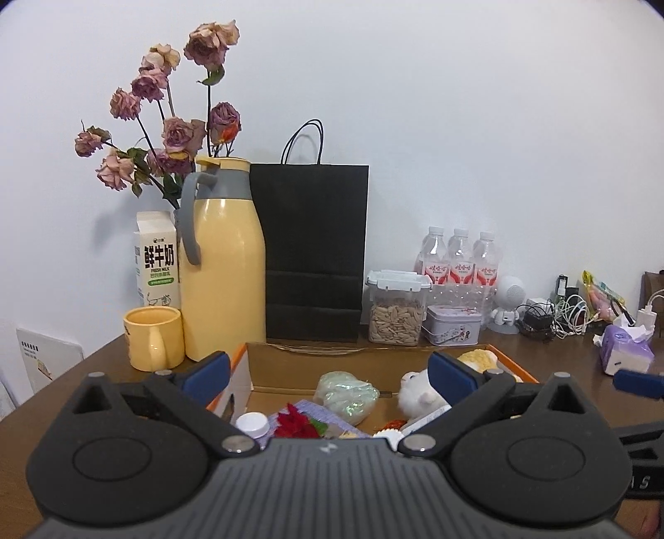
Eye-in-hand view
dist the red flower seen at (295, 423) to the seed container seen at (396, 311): 37.9 cm
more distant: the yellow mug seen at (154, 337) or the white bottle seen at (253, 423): the yellow mug
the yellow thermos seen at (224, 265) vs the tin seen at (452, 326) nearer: the yellow thermos
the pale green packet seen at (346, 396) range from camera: 29.5 cm
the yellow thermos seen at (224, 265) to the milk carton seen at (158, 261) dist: 17.5 cm
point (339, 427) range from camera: 26.0 cm
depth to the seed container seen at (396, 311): 54.6 cm
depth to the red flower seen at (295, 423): 19.7 cm
